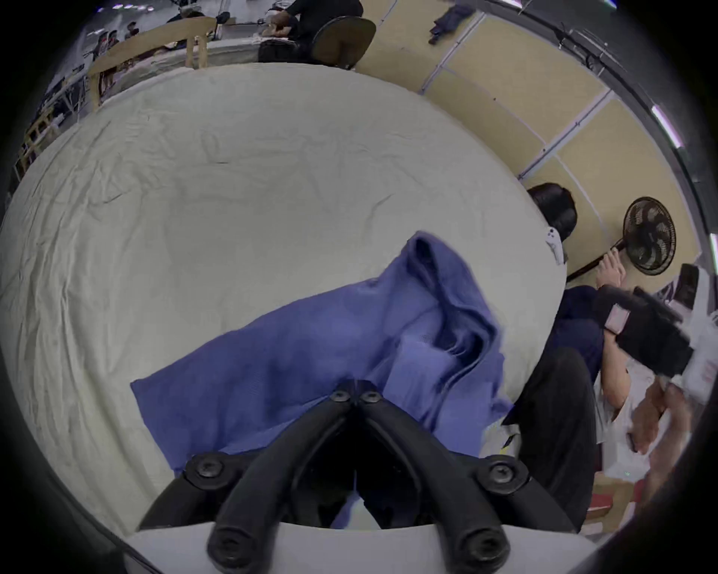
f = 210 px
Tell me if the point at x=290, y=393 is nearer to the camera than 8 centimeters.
no
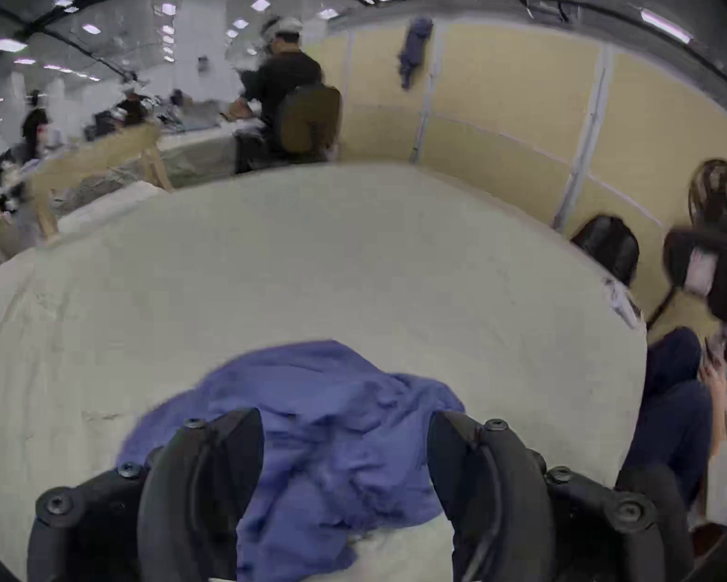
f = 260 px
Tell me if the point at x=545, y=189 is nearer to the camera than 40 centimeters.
no
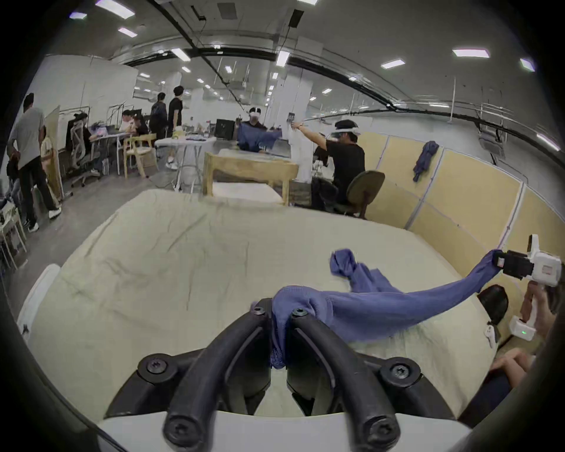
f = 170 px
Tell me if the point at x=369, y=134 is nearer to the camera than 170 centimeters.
no
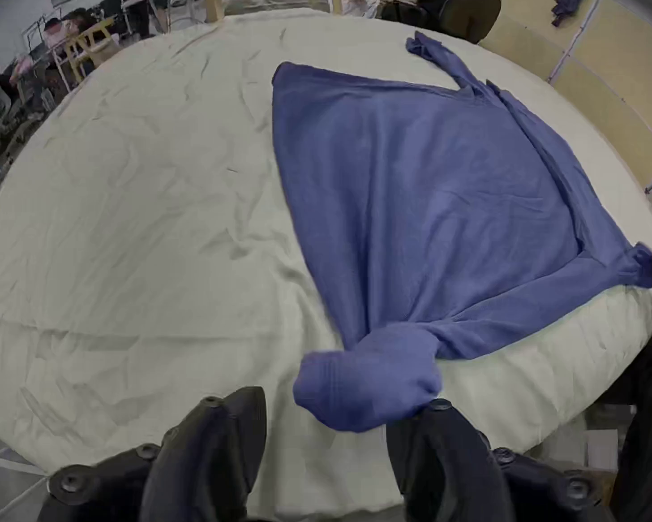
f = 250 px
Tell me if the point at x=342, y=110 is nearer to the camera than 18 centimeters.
no
